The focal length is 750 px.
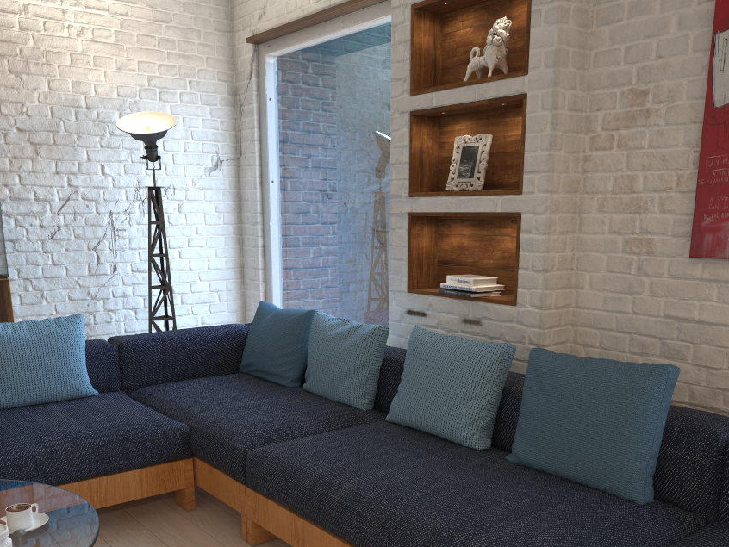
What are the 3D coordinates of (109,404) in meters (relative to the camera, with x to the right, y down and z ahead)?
(-1.16, 0.59, 3.36)

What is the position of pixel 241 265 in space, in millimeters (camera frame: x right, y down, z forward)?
(-845, -47, 5264)

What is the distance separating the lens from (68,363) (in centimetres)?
343

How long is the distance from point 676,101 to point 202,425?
7.16ft

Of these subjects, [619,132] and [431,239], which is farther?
[431,239]

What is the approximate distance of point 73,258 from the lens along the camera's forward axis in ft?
15.0

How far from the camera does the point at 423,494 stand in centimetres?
221

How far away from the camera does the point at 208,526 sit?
2.98 metres

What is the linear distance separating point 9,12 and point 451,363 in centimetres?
321

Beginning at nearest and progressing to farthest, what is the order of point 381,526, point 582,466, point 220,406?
point 381,526, point 582,466, point 220,406

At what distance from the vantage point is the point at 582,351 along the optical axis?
3036mm

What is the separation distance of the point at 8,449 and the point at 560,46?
2520mm

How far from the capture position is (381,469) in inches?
96.2

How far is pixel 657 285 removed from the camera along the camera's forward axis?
109 inches

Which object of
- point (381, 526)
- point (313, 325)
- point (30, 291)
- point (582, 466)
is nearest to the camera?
point (381, 526)

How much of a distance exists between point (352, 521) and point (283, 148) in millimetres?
3162

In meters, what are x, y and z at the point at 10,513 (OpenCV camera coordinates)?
(-0.97, 0.65, 1.98)

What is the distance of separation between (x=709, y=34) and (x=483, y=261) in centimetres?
125

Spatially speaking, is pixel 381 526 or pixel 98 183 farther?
pixel 98 183

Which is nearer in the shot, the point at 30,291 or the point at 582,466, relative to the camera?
the point at 582,466

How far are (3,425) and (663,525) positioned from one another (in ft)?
8.30

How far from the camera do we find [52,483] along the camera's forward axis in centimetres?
279

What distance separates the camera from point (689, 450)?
2.18 metres
